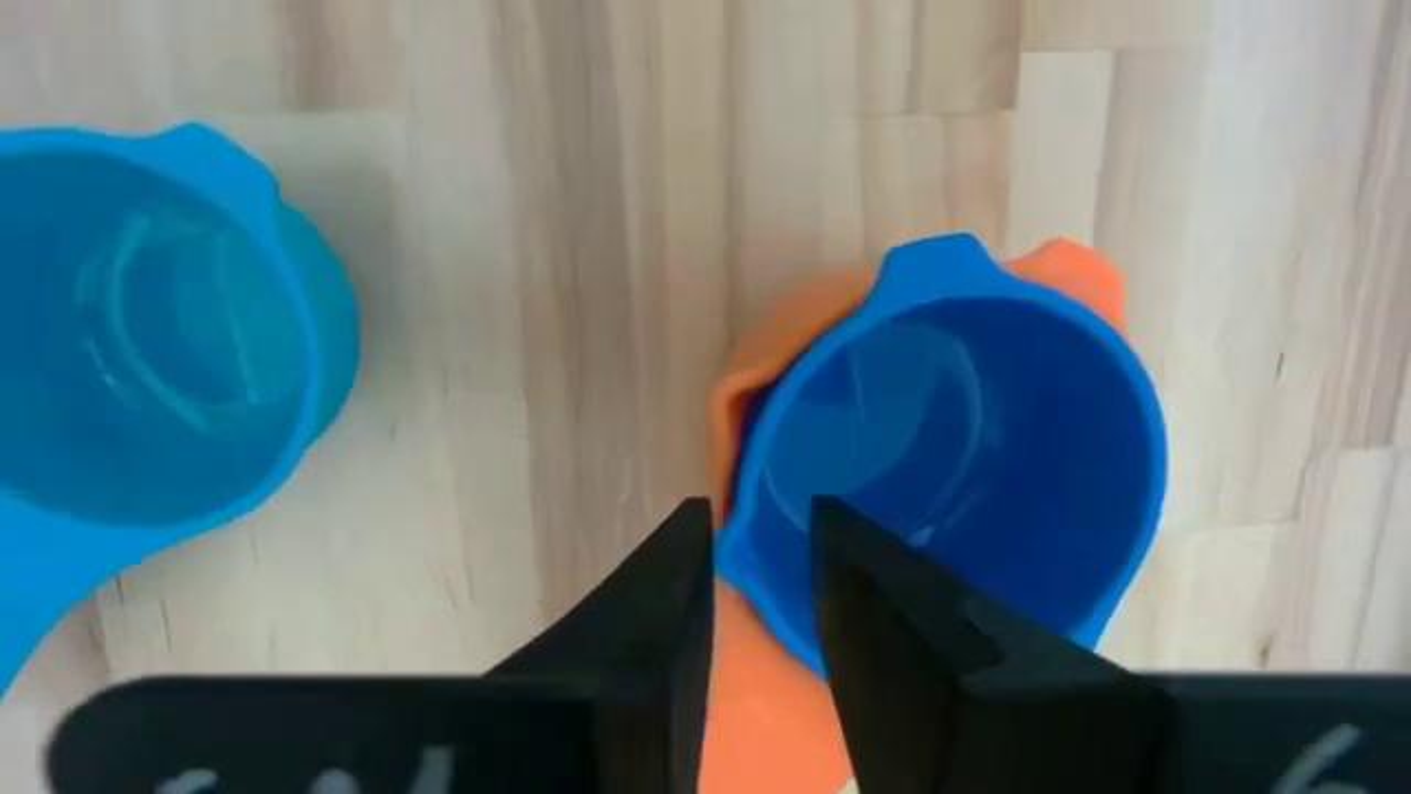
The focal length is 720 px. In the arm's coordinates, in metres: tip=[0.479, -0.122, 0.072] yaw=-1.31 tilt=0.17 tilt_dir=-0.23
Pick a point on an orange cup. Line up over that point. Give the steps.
Orange cup: at (759, 660)
Spot straight below the gripper: (719, 420)
Gap right in the picture ≈ 0.000 m
Gap up in the picture ≈ -0.026 m
Picture right, in the arm's axes = (cos(yaw), sin(yaw)) = (cos(-1.31), sin(-1.31)) = (0.258, -0.966)
Picture up, in the arm's axes = (-sin(yaw), cos(yaw)) = (0.966, 0.258)
Move = gap right · picture right + gap up · picture up = 0.000 · (0.258, -0.966) + (-0.026) · (0.966, 0.258) = (-0.025, -0.007) m
Goal = tip + move = (0.479, -0.122) + (-0.025, -0.007) = (0.454, -0.129) m
Length of the move = √((-0.025)² + (-0.007)²) = 0.026 m
Lined up before the move (within 0.02 m)? 0.026 ≥ 0.02, so no
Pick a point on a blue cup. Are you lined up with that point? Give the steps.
Blue cup: at (949, 459)
Spot straight below the gripper: (719, 420)
Gap right in the picture ≈ 0.043 m
Gap up in the picture ≈ 0.000 m
Picture right, in the arm's axes = (cos(yaw), sin(yaw)) = (cos(-1.31), sin(-1.31)) = (0.258, -0.966)
Picture up, in the arm's axes = (-sin(yaw), cos(yaw)) = (0.966, 0.258)
Move = gap right · picture right + gap up · picture up = 0.043 · (0.258, -0.966) + 0.000 · (0.966, 0.258) = (0.011, -0.042) m
Goal = tip + move = (0.479, -0.122) + (0.011, -0.042) = (0.490, -0.164) m
Length of the move = √(0.011² + (-0.042)²) = 0.043 m
Lined up (within 0.02 m)? 0.043 ≥ 0.02, so no
